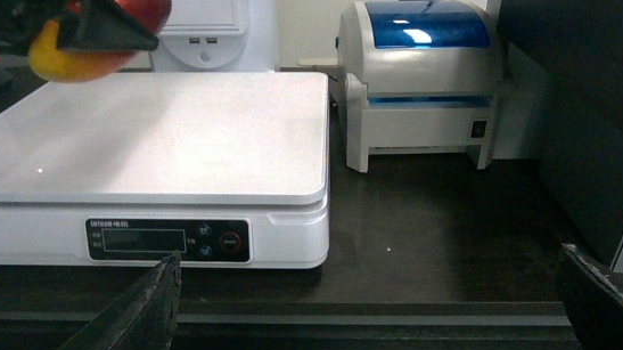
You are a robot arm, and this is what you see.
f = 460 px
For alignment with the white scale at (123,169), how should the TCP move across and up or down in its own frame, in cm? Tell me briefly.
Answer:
Go 18.0cm left and 12.7cm down.
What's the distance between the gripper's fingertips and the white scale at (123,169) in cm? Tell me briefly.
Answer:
The white scale at (123,169) lies roughly 33.6cm from the fingertips.
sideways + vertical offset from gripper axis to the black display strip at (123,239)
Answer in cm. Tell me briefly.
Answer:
Go 17.0cm left and 16.5cm down.
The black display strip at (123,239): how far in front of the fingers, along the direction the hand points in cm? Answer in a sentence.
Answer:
The forward offset of the black display strip at (123,239) from the gripper's fingertips along the tool axis is 20.9cm.
